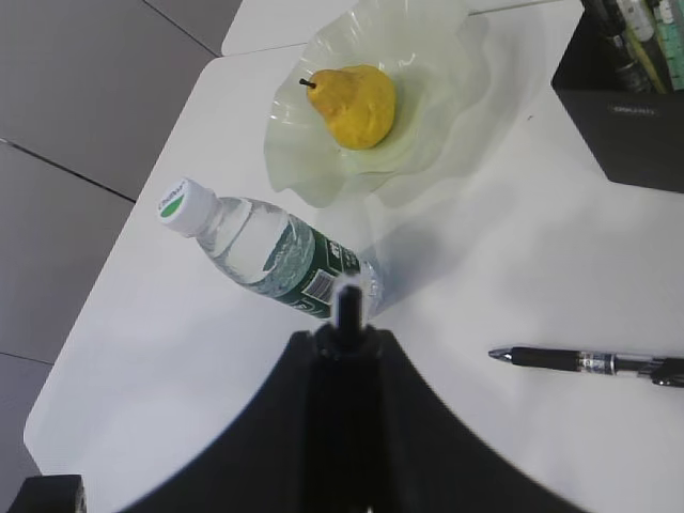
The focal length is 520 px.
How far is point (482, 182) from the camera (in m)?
0.40
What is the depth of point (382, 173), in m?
0.41
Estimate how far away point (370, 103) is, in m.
0.45
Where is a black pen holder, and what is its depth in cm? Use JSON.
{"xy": [625, 118], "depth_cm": 25.4}
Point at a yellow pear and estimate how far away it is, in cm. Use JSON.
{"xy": [355, 102], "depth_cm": 44.3}
